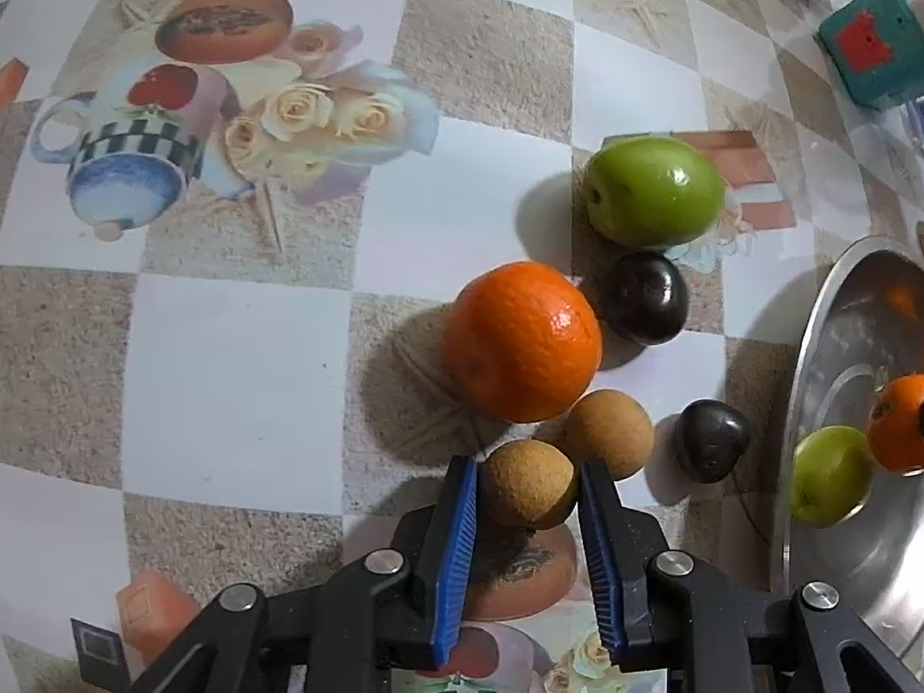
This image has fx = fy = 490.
Estimate the orange at column 520, row 332's real width, not how big it looks in the image.
a. 38 mm b. 81 mm c. 176 mm
Answer:
a
Checking: how far is the steel bowl at column 881, row 318 from my camera right now?
a. 397 mm b. 220 mm
Answer:
b
Please tell me the depth of the small tan round fruit at column 529, row 479 as seen from the camera.
a. 219 mm b. 113 mm
Answer:
b
